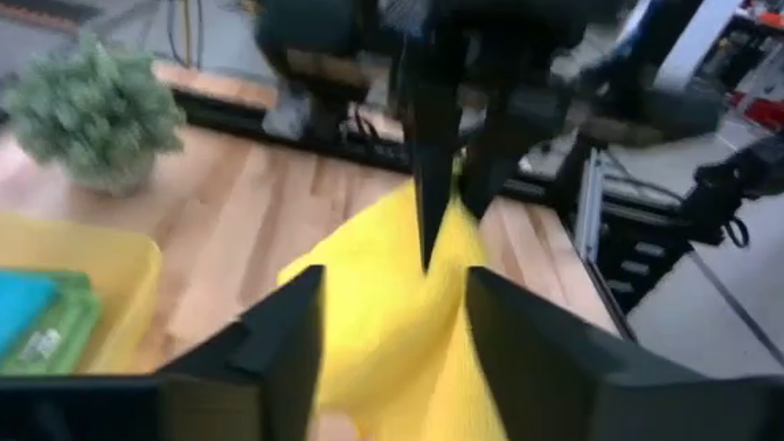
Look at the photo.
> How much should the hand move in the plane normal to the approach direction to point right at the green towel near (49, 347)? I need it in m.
0.222 m to the left, 0.138 m down
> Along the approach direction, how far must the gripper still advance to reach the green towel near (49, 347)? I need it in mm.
153 mm
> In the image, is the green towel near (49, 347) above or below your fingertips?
below
